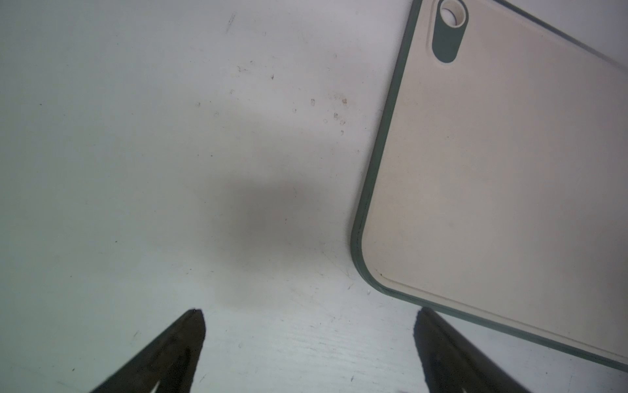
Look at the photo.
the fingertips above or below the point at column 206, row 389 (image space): above
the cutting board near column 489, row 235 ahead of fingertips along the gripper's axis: 4 inches
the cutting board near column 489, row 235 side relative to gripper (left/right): right
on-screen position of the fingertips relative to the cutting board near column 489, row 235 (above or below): below
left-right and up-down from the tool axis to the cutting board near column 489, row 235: 6 inches to the right, 1 inch down
